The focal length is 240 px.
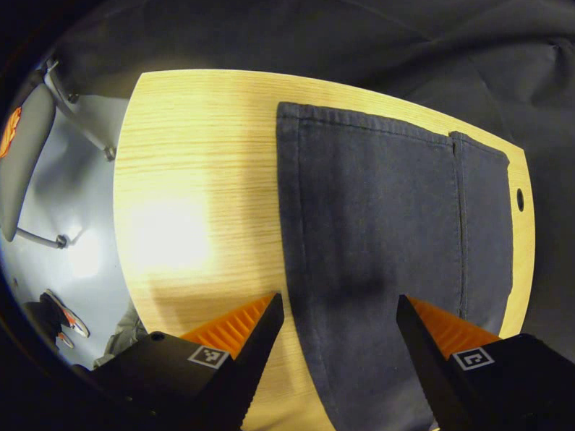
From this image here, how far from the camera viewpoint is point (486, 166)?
10.43 inches

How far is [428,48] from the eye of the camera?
0.447m

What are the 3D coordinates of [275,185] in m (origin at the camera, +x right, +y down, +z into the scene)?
(-0.009, -0.025, 0.173)

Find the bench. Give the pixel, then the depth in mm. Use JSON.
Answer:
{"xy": [196, 177], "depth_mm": 157}

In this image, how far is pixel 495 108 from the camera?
49.6 cm

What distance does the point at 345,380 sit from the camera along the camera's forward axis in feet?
0.562

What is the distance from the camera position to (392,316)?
0.189m

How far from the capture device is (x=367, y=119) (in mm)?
195

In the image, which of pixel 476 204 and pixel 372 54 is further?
pixel 372 54

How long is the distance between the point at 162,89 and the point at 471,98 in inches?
37.04

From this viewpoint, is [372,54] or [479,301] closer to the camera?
[479,301]

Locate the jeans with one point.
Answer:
(377, 228)

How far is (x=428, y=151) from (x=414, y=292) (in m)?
0.182

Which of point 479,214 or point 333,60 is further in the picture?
point 333,60

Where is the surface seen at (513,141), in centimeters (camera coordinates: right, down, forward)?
(78.4, -30.3, 48.5)

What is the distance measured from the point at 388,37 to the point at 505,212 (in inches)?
25.41

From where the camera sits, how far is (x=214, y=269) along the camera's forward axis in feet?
0.515

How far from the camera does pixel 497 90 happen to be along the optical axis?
1.457 ft

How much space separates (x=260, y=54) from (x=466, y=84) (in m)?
0.743
